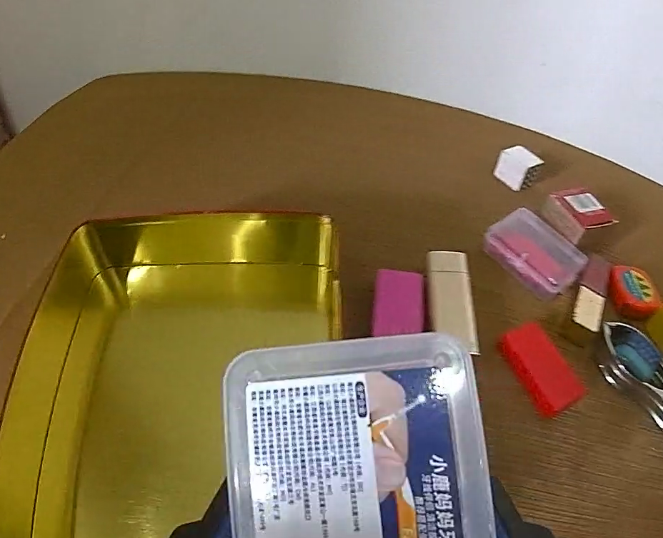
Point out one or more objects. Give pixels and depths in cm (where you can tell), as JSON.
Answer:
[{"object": "open gold tin", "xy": [33, 386], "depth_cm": 20.6}, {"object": "table", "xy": [226, 158], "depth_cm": 41.0}, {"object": "clear plastic floss-pick box", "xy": [362, 521]}]

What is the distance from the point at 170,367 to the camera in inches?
10.25

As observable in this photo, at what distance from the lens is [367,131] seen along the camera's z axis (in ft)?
1.47

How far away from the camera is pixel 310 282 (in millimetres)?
300

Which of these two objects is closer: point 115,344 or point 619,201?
point 115,344

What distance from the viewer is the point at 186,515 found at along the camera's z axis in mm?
202

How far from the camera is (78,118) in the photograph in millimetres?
493

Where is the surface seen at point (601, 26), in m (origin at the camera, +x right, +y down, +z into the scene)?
(0.282, -0.288, 0.367)

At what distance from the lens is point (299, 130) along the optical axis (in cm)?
44.5

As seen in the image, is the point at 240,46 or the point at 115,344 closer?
the point at 115,344

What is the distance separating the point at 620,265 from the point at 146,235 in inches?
14.50

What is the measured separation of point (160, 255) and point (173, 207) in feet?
0.27

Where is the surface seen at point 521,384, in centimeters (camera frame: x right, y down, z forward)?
(12.2, 7.1, 25.5)

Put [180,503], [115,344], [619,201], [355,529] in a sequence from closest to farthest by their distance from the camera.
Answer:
[355,529] → [180,503] → [115,344] → [619,201]

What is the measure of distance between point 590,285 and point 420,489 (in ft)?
0.91

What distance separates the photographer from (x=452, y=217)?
0.36 meters

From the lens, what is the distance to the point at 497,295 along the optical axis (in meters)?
0.30

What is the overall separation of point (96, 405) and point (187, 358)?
6.9 centimetres
